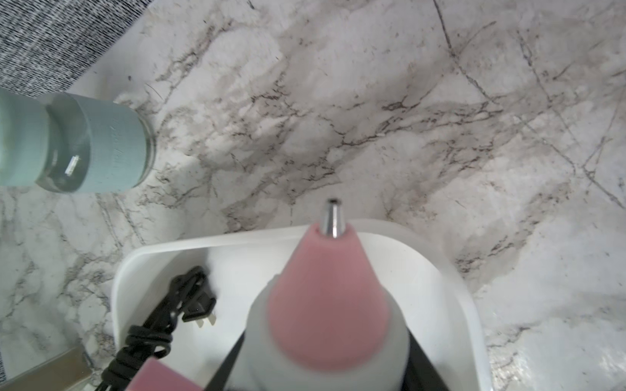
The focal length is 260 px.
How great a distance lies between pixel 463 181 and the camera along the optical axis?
0.525 ft

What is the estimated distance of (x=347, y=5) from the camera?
0.181 m

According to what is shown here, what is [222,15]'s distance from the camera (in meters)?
0.224

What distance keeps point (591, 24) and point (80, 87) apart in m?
0.462

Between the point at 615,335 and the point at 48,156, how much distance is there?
383mm

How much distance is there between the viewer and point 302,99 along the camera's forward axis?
0.200 metres

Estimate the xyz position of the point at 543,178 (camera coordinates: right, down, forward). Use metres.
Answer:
(0.135, -0.009, 0.144)

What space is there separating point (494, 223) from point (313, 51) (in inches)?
6.61

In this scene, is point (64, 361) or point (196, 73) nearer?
point (196, 73)

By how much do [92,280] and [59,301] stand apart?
0.268ft

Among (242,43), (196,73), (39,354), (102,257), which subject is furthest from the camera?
(39,354)

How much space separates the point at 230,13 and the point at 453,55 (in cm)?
18.3

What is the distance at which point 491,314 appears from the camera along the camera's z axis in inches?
6.25

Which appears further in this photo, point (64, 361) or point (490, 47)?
point (64, 361)

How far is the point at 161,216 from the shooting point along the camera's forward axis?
0.883 ft

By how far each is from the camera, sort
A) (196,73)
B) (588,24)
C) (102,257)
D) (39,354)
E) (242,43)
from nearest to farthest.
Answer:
1. (588,24)
2. (242,43)
3. (196,73)
4. (102,257)
5. (39,354)

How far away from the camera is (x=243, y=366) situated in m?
0.065

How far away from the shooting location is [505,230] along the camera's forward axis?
15.3cm

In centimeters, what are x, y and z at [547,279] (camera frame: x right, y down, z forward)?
(13.9, 4.6, 14.6)

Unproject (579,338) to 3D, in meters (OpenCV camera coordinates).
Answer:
(0.153, 0.077, 0.142)

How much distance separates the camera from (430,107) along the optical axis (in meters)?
0.164

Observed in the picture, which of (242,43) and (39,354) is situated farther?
(39,354)

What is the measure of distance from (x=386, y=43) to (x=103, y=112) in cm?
23.8
